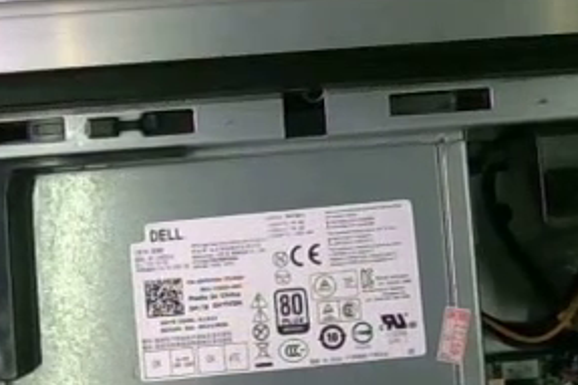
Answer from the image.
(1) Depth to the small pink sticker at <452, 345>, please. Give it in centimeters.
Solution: 21.6 cm
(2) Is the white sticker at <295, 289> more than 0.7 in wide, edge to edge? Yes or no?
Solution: yes
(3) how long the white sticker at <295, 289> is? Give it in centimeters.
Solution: 7.6 cm
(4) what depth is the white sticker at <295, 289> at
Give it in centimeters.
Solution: 21.6 cm
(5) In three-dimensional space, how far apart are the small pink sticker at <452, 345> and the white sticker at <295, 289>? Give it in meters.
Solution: 0.045 m
